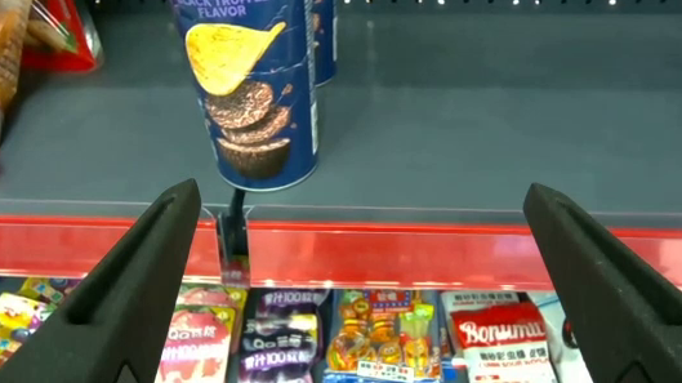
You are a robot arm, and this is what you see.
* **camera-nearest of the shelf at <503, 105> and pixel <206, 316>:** The shelf at <503, 105>
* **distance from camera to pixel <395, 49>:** 400 millimetres
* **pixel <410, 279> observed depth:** 251 millimetres
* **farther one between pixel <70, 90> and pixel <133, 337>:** Pixel <70, 90>
